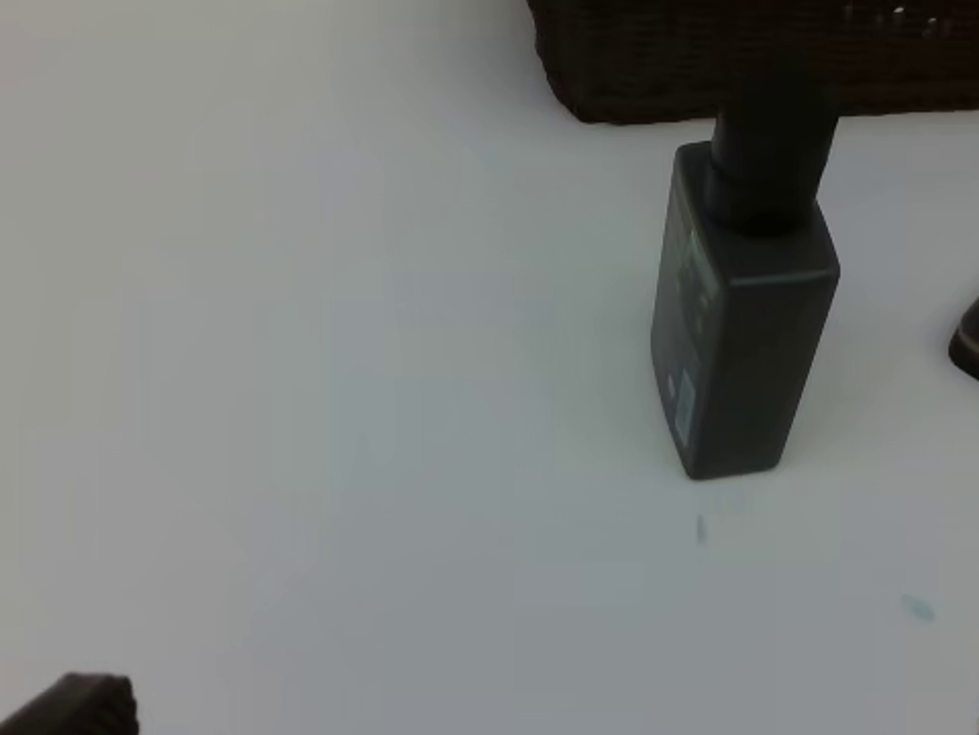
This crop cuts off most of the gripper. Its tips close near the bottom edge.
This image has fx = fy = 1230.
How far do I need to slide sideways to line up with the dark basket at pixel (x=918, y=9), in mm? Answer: 145 right
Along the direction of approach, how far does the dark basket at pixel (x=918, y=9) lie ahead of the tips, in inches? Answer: 15.1
